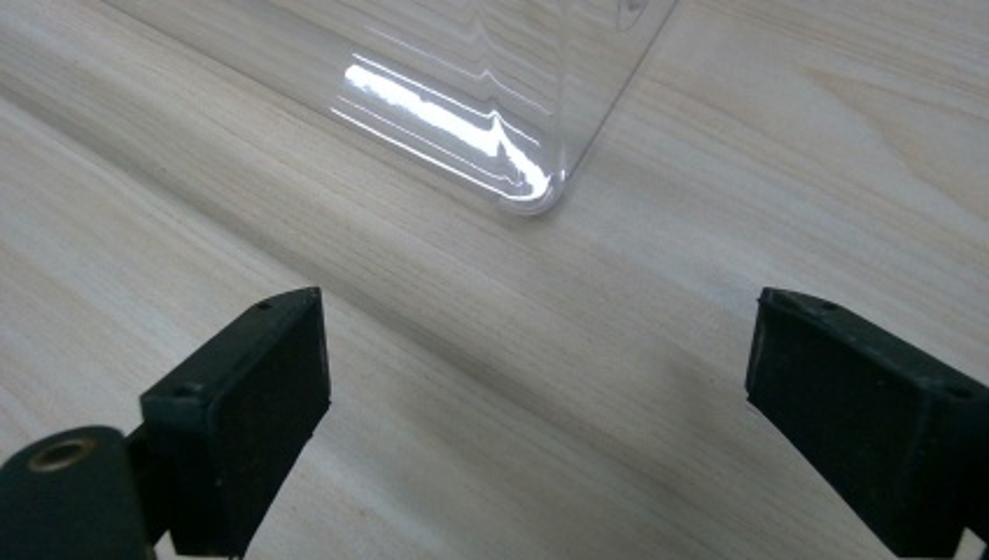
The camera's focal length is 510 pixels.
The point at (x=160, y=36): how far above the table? 0.0 cm.
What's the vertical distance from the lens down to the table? 12.5 cm.
